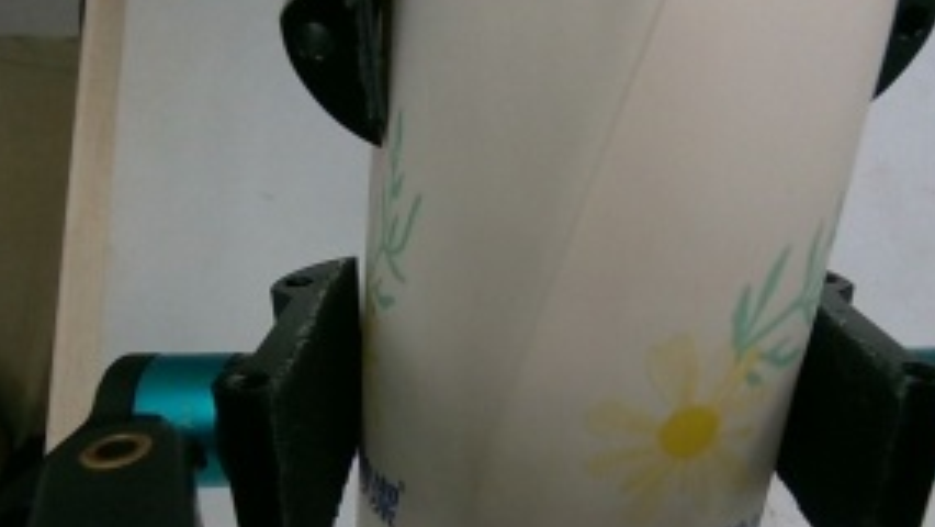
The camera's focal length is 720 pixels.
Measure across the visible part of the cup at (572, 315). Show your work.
Physical size ≈ 4.5 cm
Endpoints: (362, 289), (803, 345)
Apparent size = √((803 − 362)² + (345 − 289)²) = 445 px
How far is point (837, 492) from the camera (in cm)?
7.6
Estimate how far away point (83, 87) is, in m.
0.221
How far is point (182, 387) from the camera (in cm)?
7.1
